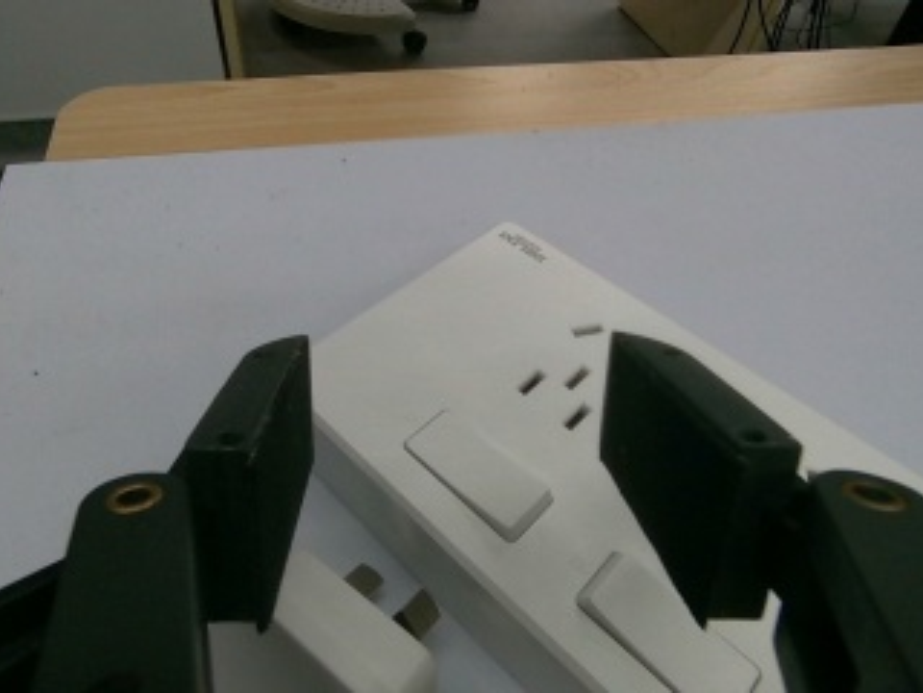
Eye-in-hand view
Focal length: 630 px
the rocker switch_width:
1.4 centimetres
true length of the rocker switch:
3.0 centimetres
depth of the power strip:
13.5 centimetres
lens-to-white plug distance:
9.7 centimetres
